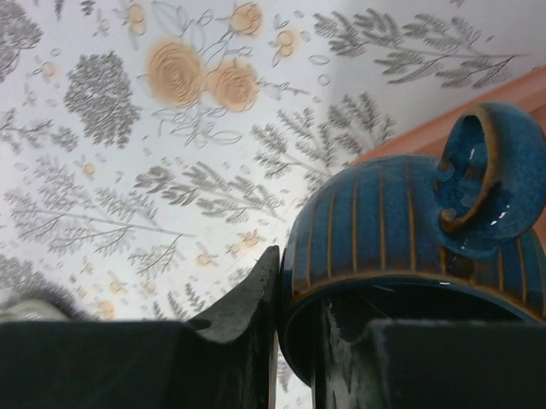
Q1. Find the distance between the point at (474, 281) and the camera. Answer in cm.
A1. 8.3 centimeters.

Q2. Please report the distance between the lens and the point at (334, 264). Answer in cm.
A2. 9.3 centimeters.

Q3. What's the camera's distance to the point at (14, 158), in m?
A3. 0.299 meters.

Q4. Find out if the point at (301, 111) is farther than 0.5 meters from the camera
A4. No.

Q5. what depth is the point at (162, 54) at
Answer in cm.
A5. 23.7 centimeters.

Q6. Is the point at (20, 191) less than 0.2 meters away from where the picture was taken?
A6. No.

